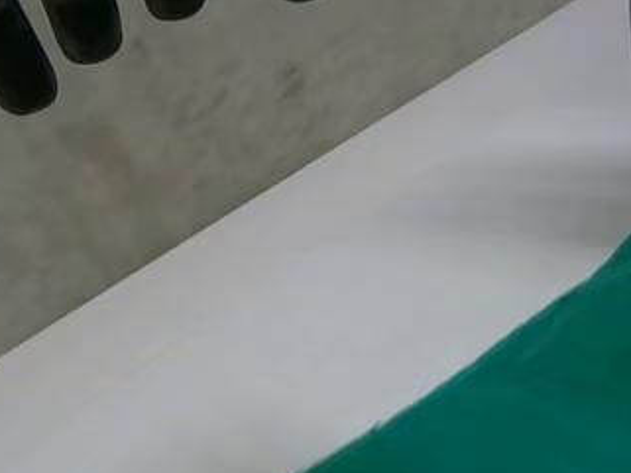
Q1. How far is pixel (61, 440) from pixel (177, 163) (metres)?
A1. 0.289 meters

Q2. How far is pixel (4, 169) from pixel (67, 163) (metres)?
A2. 0.045 meters

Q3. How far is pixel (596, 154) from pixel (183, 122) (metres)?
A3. 0.327 meters

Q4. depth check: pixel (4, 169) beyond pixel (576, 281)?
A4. Yes

